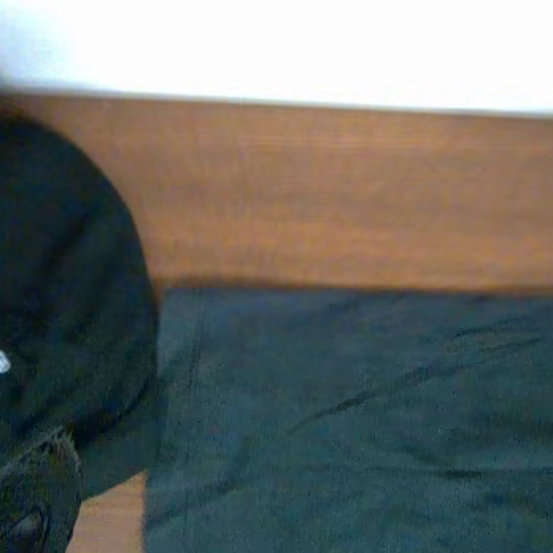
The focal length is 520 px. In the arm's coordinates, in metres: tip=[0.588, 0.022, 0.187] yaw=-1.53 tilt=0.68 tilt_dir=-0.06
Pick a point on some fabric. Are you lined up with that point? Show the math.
Fabric: at (377, 413)
Where the gripper would land if lowered vertically: (298, 405)
Error right in the image ~ 0.045 m
Error up in the image ~ -0.004 m
Image right, in the arm's axes = (cos(yaw), sin(yaw)) = (cos(-1.53), sin(-1.53)) = (0.041, -0.999)
Image up, in the arm's axes = (-sin(yaw), cos(yaw)) = (0.999, 0.041)
Move = error right * image right + error up * image up = 0.045 * (0.041, -0.999) + (-0.004) * (0.999, 0.041) = (-0.002, -0.045) m
Target = tip + move = (0.588, 0.022) + (-0.002, -0.045) = (0.586, -0.023) m
Length of the move = sqrt((-0.002)**2 + (-0.045)**2) = 0.045 m
Lined up (within 0.02 m)? 0.045 >= 0.02, so no
